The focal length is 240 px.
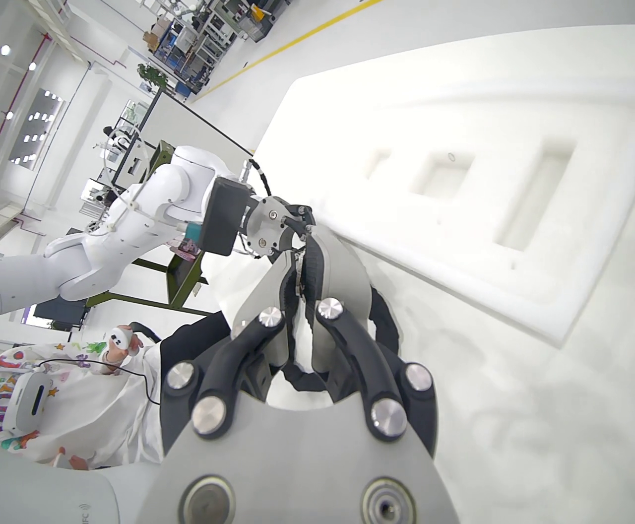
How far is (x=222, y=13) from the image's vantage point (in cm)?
352.1

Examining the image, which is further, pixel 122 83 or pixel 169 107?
pixel 122 83

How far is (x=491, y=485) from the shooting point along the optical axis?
0.170 m

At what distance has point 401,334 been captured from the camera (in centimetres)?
26.0

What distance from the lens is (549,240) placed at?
0.546 ft

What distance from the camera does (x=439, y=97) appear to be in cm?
26.9

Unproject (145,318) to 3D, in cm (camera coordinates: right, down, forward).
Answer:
(-201.3, 81.6, 290.6)

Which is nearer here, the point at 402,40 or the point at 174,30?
the point at 402,40

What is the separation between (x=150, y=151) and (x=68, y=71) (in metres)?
5.510

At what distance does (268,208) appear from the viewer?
0.297m

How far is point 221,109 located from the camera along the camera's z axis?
3.557 m

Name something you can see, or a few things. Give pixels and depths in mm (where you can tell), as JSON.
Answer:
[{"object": "tiny ring", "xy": [451, 156]}, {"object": "key", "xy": [296, 285], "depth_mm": 121}]

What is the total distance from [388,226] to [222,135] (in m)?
1.893

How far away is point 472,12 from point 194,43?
214.56 inches

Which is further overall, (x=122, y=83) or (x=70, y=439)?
(x=122, y=83)

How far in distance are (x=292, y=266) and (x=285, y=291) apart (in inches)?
0.66

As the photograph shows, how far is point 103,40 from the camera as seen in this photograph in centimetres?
434.2

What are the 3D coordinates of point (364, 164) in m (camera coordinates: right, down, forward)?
(0.077, -0.121, 0.327)
